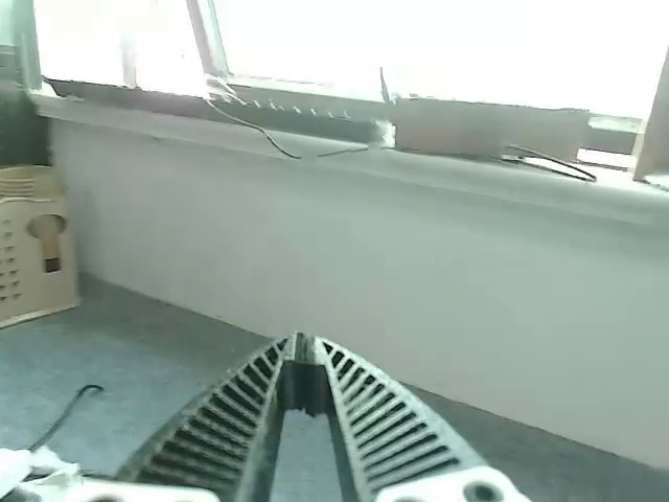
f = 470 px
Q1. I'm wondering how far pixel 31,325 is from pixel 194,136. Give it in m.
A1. 0.289m.

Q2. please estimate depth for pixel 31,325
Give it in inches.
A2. 21.2in.

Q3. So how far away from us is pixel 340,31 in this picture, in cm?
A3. 56.6cm.

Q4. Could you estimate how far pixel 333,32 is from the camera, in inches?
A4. 22.4in.

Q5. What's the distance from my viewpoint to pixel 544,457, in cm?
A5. 43.7cm.

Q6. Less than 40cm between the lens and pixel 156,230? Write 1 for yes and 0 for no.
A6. 0

